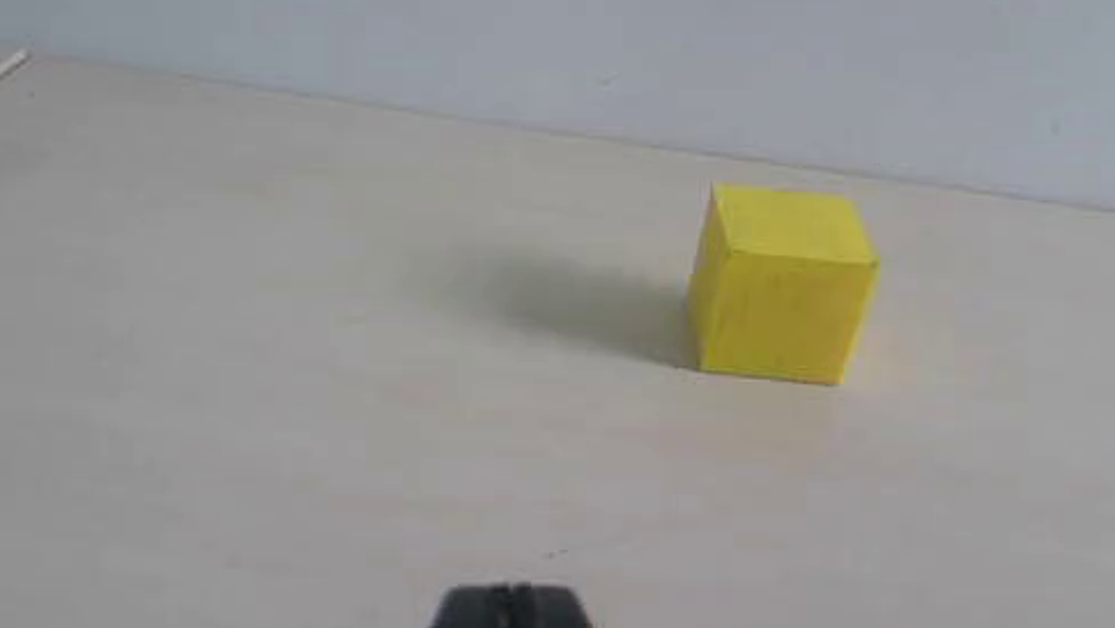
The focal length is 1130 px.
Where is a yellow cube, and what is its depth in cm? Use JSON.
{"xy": [780, 281], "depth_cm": 44.9}
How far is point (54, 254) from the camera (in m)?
0.514
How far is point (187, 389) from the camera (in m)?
0.440
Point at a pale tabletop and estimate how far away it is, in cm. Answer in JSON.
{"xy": [120, 445], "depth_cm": 41.0}
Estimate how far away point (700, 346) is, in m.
0.482
